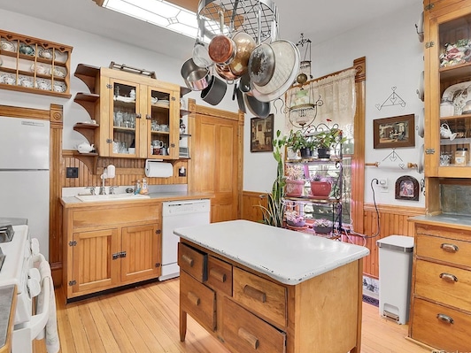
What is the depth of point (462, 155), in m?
1.929
